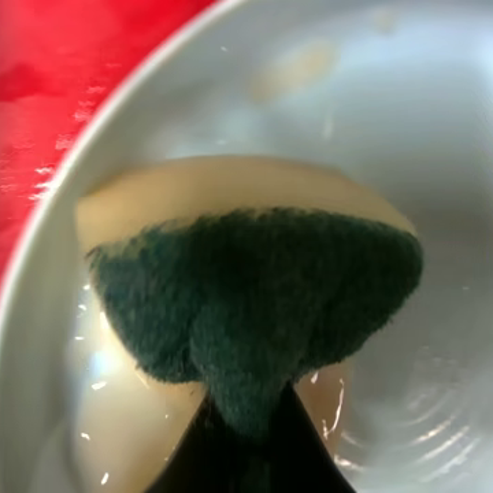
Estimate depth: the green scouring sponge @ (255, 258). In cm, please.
7.2 centimeters
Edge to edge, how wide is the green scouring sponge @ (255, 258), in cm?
5.1 centimeters
